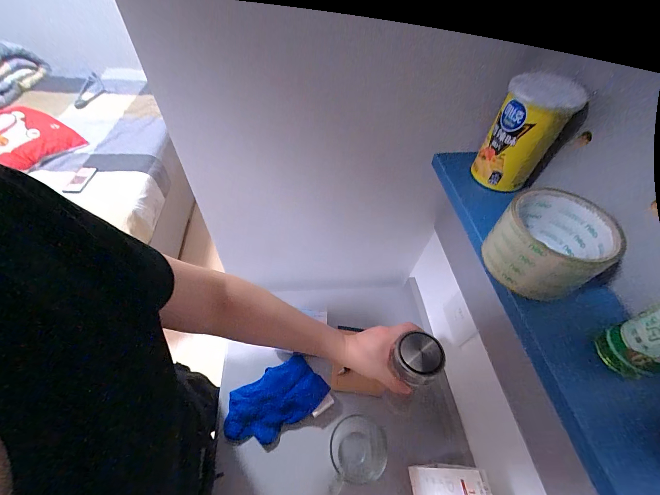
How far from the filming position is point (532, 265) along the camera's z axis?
0.243m

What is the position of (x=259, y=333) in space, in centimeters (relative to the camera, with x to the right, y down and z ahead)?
(-10.4, 12.8, 41.9)

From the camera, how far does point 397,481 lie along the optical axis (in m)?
0.529

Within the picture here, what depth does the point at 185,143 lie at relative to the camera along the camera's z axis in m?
0.412

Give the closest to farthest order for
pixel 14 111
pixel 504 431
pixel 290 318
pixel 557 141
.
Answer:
pixel 557 141
pixel 290 318
pixel 504 431
pixel 14 111

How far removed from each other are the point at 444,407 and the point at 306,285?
16.70 inches

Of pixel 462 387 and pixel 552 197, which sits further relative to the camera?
pixel 462 387

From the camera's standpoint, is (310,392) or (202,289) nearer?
(202,289)

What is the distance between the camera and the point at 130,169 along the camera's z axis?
139.7 cm

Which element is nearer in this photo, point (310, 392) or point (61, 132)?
point (310, 392)

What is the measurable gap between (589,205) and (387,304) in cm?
62.1

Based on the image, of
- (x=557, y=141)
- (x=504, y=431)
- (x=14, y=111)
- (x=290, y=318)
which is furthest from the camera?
(x=14, y=111)

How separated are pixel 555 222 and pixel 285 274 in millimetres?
588

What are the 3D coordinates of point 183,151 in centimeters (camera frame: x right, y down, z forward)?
(-22.2, -14.5, 42.9)

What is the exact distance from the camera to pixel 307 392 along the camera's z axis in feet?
1.973

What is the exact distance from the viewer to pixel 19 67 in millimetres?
1714

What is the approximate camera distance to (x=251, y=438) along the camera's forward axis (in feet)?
1.872

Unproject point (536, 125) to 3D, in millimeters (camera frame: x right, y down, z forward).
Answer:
(208, -123, 286)

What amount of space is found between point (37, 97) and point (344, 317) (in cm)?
236.0

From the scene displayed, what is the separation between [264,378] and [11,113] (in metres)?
1.883

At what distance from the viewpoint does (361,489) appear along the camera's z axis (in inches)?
20.95

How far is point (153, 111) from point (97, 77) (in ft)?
2.492

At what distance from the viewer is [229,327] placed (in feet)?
1.327
